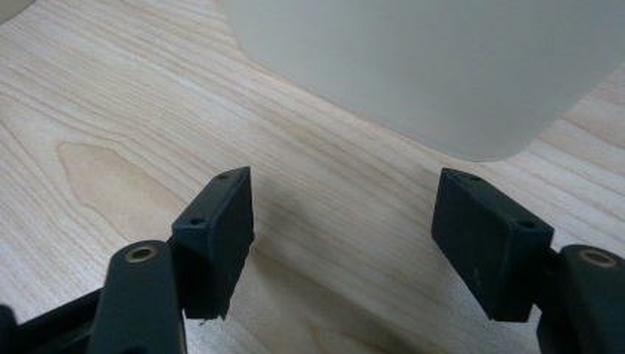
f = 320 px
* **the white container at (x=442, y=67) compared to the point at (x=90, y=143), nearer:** The white container at (x=442, y=67)
